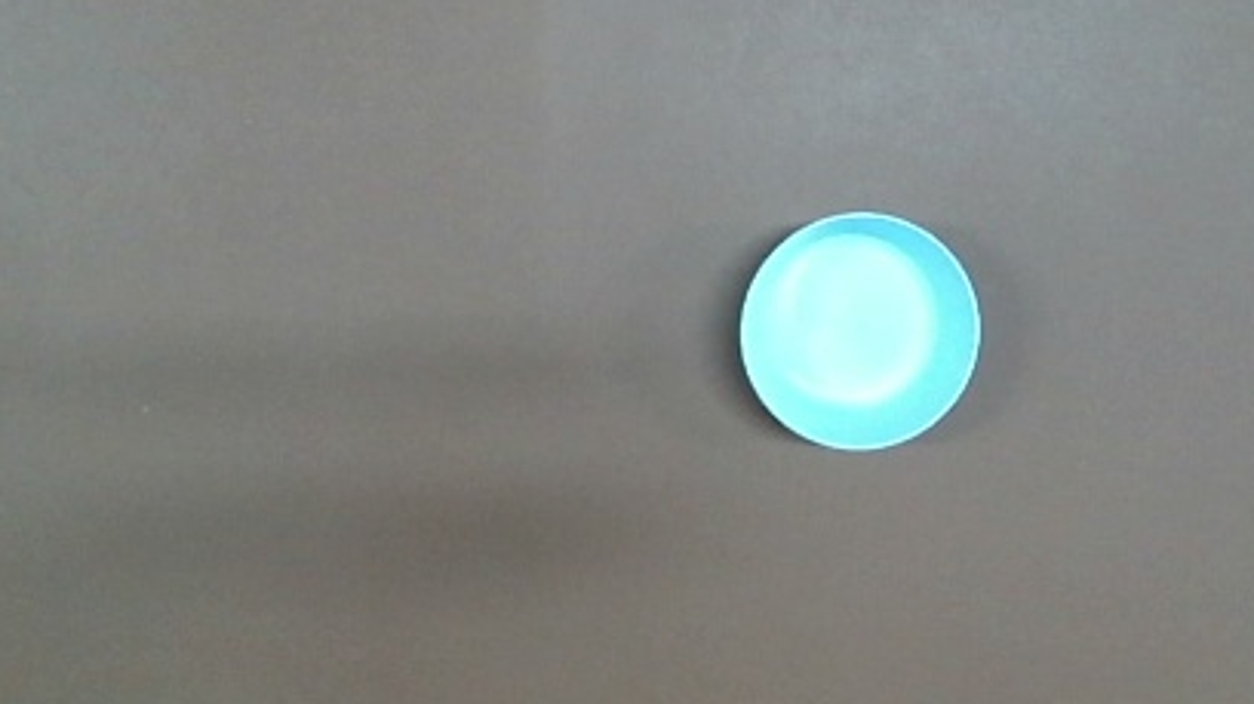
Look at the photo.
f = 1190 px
Exceeds 20 cm in width: the blue bowl?
Options: Yes | No
No
i need the depth for the blue bowl
Options: 116.7 cm | 63.4 cm | 34.5 cm | 214.7 cm
63.4 cm
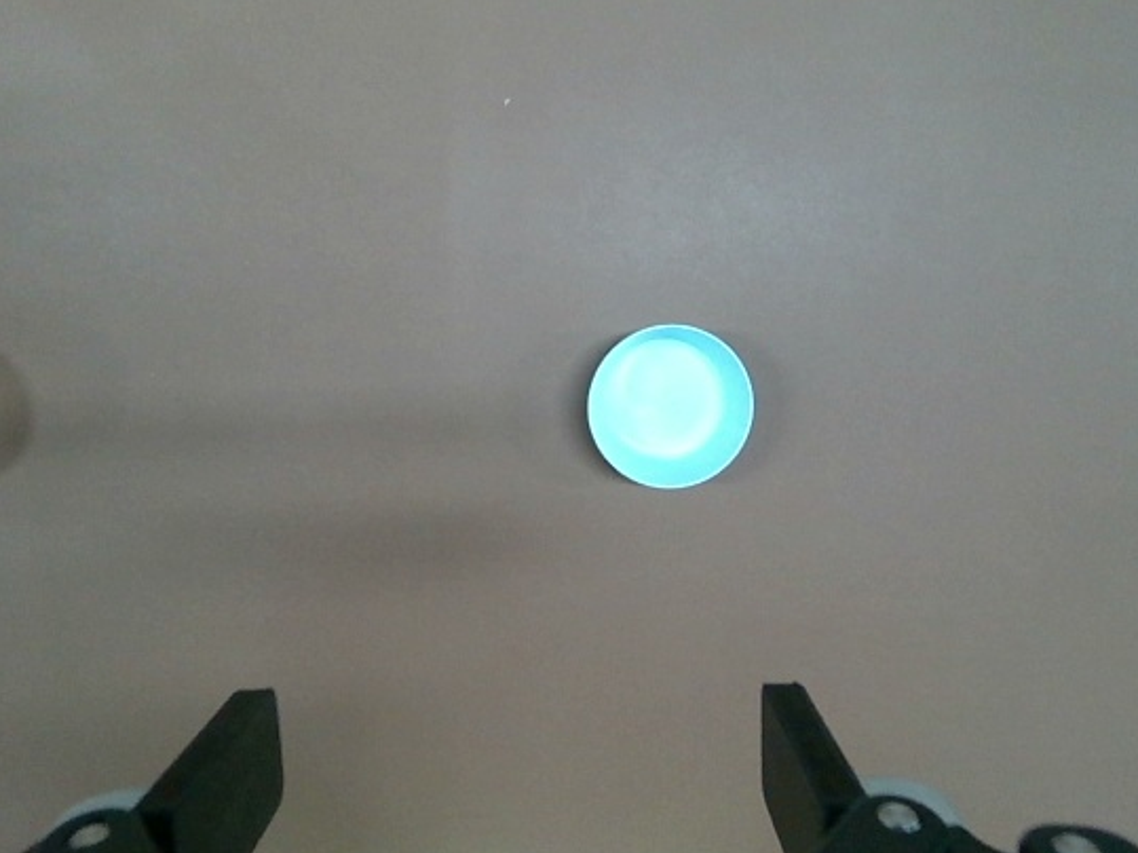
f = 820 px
i need the depth for the blue bowl
Options: 40.9 cm | 96.6 cm | 62.8 cm | 148.4 cm
62.8 cm
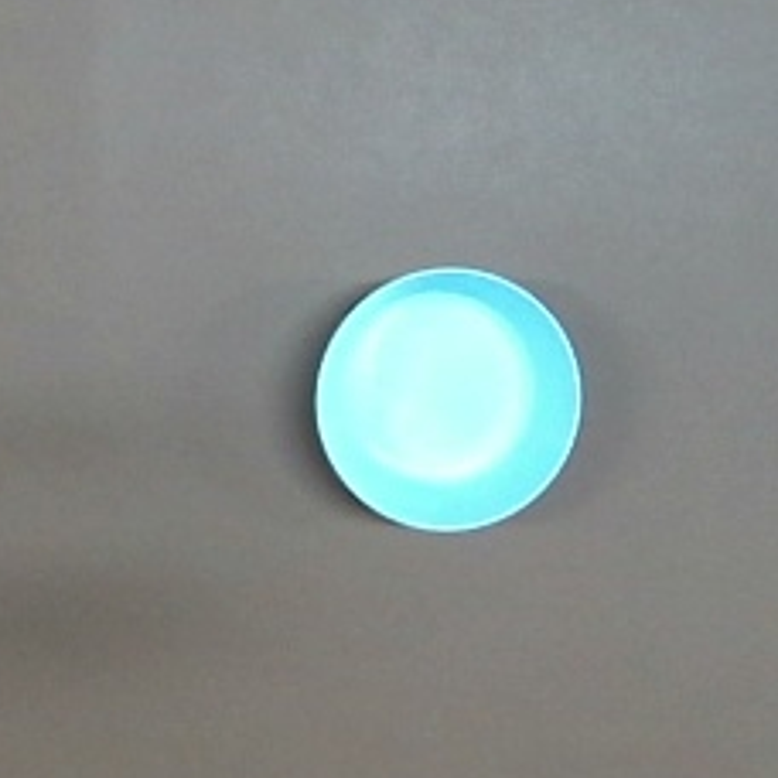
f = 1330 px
i need the depth for the blue bowl
Options: 104.7 cm | 63.4 cm
63.4 cm
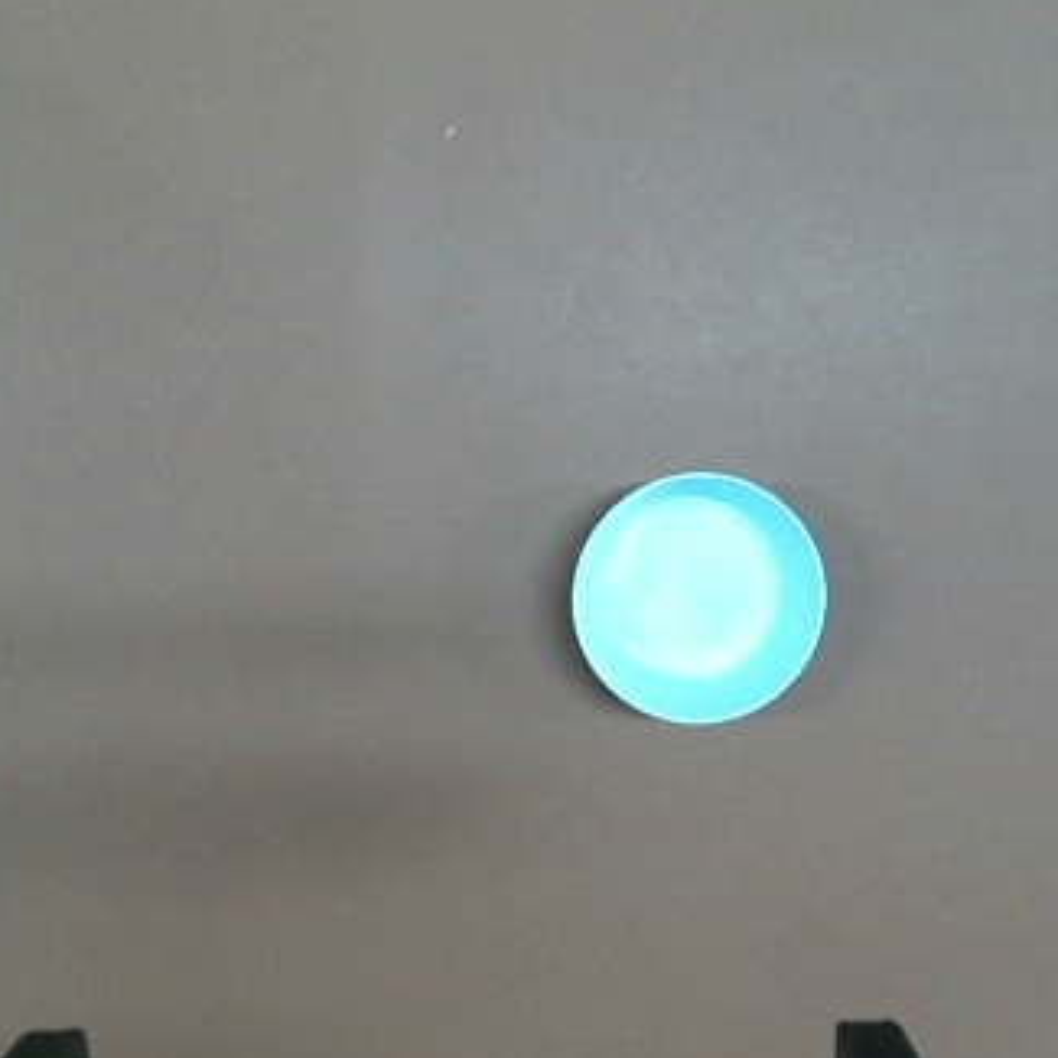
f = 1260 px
i need the depth for the blue bowl
Options: 264.0 cm | 63.5 cm | 164.2 cm | 102.1 cm
63.5 cm
